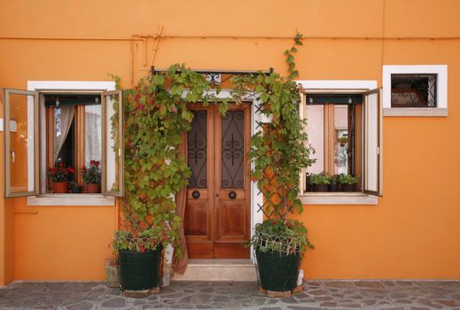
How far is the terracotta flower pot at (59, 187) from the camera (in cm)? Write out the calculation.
Edge pixels: (52, 187), (67, 187)
Actual size: about 22.6 cm
Apparent size = 67 - 52 = 15 px
Focal length: about 450 px
Depth = focal length * actual size / apparent size = 450 * 22.6 / 15 = 678.0 cm
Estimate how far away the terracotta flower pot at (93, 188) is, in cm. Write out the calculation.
Edge pixels: (85, 188), (100, 188)
Actual size: about 21.7 cm
Apparent size = 100 - 85 = 15 px
Depth = focal length * actual size / apparent size = 450 * 21.7 / 15 = 651.0 cm
